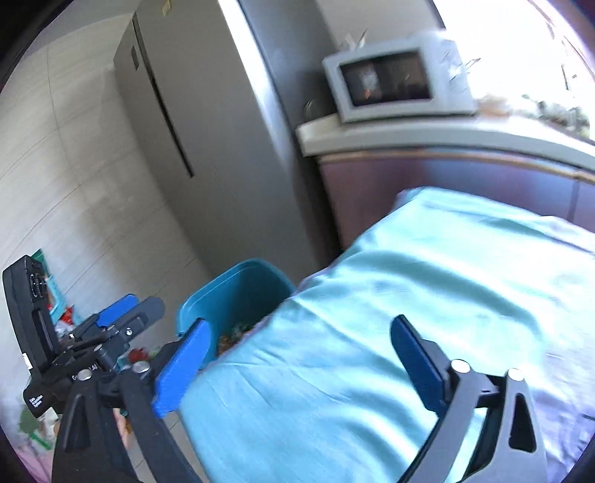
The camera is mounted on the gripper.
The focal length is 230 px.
what is distance of pixel (197, 102) to the camera
Answer in cm.
55.2 centimetres

Looking at this photo, is pixel (252, 119) or pixel (147, 412) farther from where the picture was taken?
pixel (252, 119)

Pixel (265, 177) — depth (cm)?
62.8 centimetres

